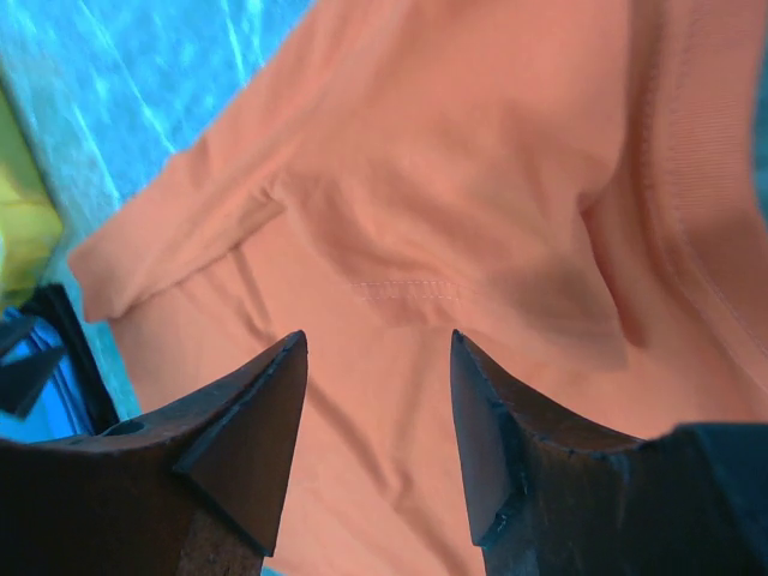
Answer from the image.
Input: The orange cloth near (519, 173) within 1.4 inches of the fingers' ends? Answer yes or no.
Output: No.
